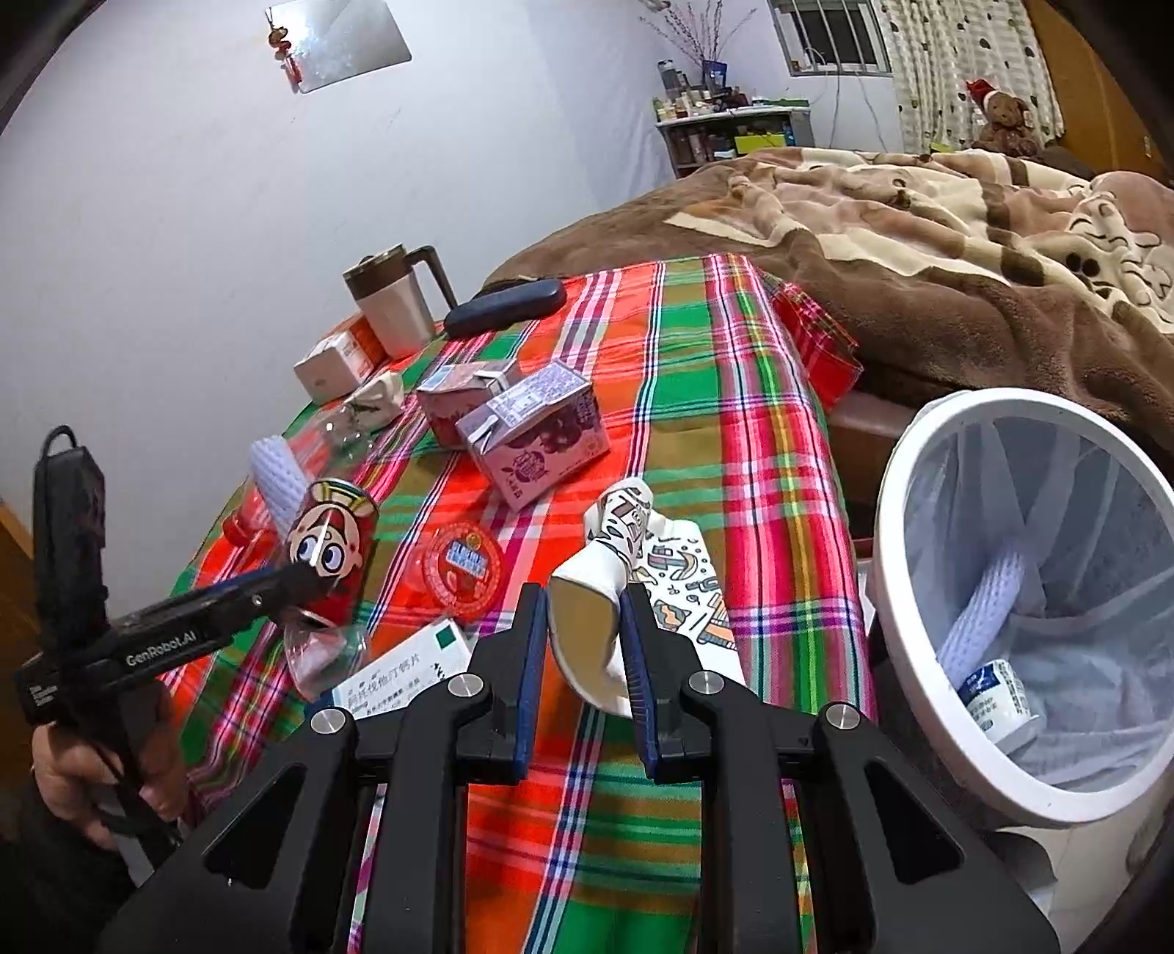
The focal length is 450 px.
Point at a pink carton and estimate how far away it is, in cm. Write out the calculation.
Position in the image: (536, 432)
Opposite edges: (481, 469), (594, 397)
Span in the image = sqrt((594 - 481)^2 + (469 - 397)^2) = 134 px
True span: about 7.0 cm
Depth = focal length * true span / span in the image = 450 * 7.0 / 134 = 23.5 cm
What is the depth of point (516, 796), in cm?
13.9
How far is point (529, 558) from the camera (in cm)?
22.5
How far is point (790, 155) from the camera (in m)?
1.038
